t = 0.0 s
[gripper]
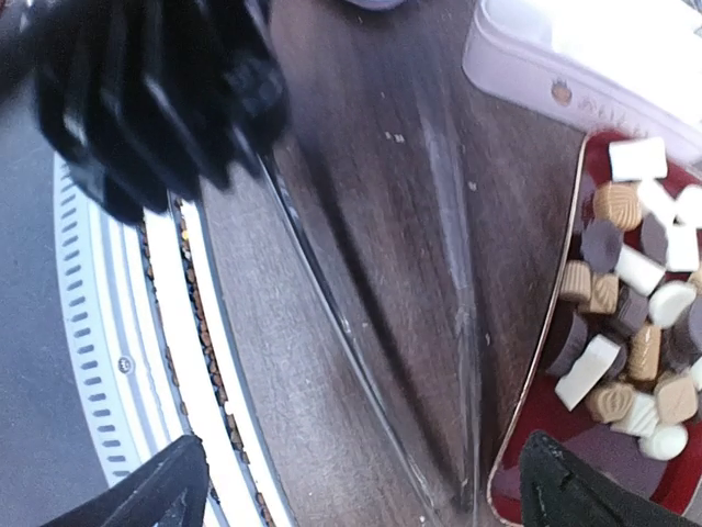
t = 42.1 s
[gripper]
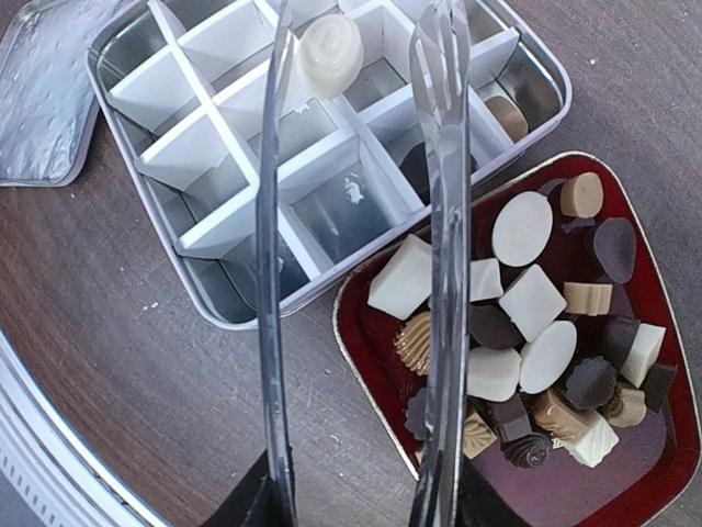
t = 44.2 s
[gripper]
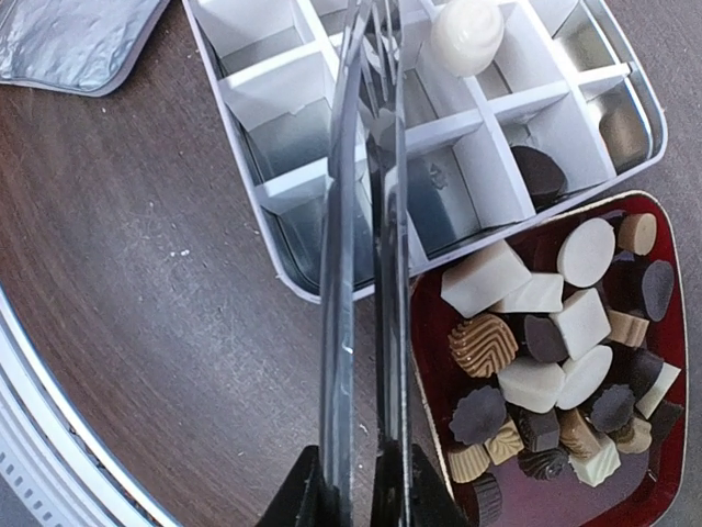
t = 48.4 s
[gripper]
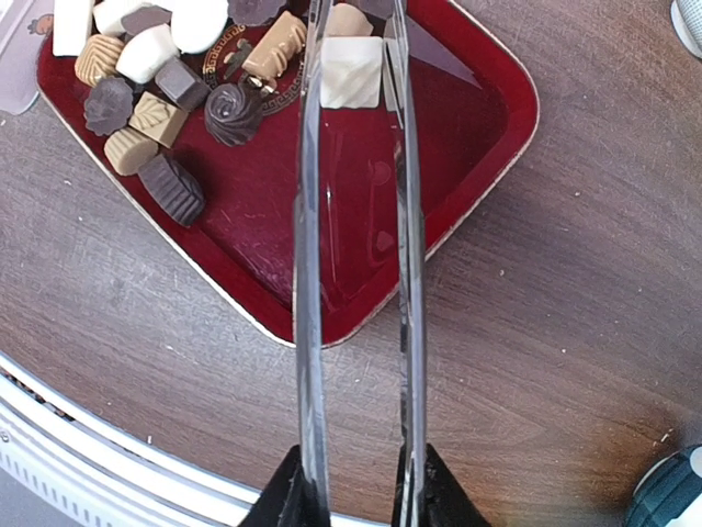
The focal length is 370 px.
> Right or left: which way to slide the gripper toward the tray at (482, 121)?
right
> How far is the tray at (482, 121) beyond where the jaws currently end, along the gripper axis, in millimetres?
116
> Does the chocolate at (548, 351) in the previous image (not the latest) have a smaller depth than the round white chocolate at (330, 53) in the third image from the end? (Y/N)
N
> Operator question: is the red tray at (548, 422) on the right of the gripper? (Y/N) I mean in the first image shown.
Y
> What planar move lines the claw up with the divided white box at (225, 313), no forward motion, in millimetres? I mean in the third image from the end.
55 to the left and 10 up
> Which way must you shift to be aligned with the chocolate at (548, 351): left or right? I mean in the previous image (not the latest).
right
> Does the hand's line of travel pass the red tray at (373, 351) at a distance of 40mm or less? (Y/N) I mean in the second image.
Y
